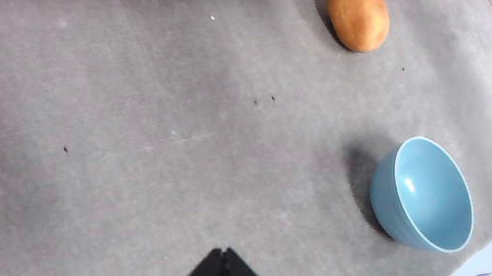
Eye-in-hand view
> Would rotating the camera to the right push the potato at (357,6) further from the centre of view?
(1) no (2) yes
(1)
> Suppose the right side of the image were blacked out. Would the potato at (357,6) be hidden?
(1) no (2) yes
(2)
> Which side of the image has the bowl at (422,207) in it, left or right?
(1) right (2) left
(1)
